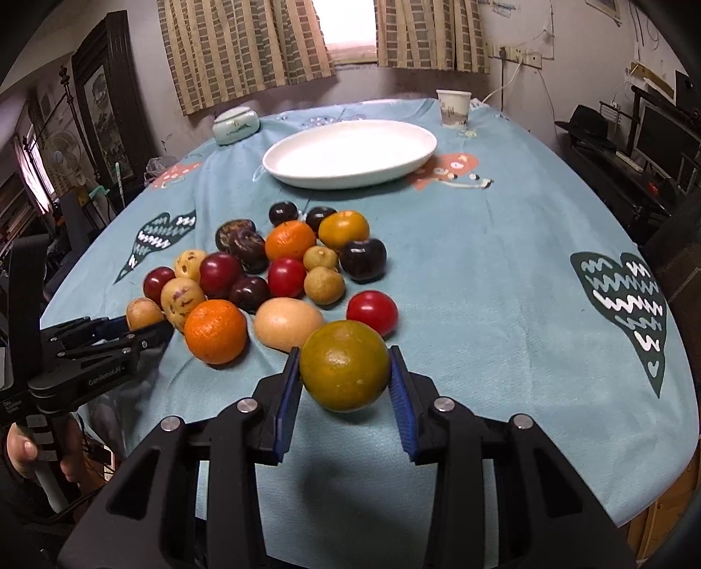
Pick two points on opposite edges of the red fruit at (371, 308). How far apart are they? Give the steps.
Physical span: about 3.2 cm
Edge pixels: (350, 299), (397, 321)
Span in the image = sqrt((397 - 350)^2 + (321 - 299)^2) = 52 px
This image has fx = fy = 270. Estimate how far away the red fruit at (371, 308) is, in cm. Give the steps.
Distance = focal length * physical span / span in the image = 270 * 3.2 / 52 = 16.6 cm
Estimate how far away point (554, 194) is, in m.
0.25
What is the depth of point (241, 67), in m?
0.92
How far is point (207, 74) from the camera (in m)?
0.89
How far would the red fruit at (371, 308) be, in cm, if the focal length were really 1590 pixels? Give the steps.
Distance = focal length * physical span / span in the image = 1590 * 3.2 / 52 = 97.8 cm
